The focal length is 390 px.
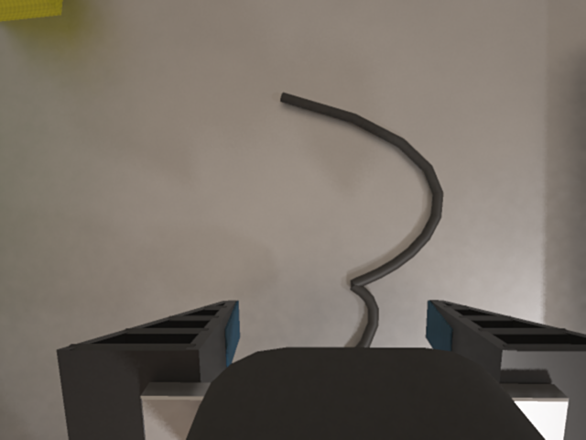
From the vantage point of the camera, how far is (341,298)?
0.665 feet

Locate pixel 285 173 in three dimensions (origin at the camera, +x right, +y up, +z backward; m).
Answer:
(-0.004, 0.026, -0.218)

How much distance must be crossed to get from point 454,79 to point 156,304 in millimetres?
206

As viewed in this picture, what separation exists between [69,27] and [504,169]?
276 millimetres

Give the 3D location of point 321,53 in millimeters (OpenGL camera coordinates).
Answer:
(17, 97, -229)

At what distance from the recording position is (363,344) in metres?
0.192

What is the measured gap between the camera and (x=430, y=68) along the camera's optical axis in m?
0.220

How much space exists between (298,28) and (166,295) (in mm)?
173

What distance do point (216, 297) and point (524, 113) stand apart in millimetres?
193

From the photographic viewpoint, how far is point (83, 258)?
0.221m

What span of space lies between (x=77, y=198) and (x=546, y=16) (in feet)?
0.940

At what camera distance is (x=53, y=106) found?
0.791 ft

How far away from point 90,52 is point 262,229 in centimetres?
16.0

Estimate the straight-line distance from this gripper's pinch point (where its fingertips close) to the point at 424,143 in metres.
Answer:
0.121

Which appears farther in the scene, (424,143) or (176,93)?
(176,93)

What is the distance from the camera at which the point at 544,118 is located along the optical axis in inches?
8.21

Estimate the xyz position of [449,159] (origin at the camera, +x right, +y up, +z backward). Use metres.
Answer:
(0.084, 0.033, -0.210)

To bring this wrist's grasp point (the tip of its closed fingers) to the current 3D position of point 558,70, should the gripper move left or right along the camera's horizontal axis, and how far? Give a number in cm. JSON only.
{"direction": "right", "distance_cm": 13.1}

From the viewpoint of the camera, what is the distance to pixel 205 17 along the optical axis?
0.241 m

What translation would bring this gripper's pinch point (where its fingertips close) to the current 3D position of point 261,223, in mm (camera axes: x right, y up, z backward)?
(-31, 33, -75)

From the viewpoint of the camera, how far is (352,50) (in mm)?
227

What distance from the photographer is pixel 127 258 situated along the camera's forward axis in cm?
21.9
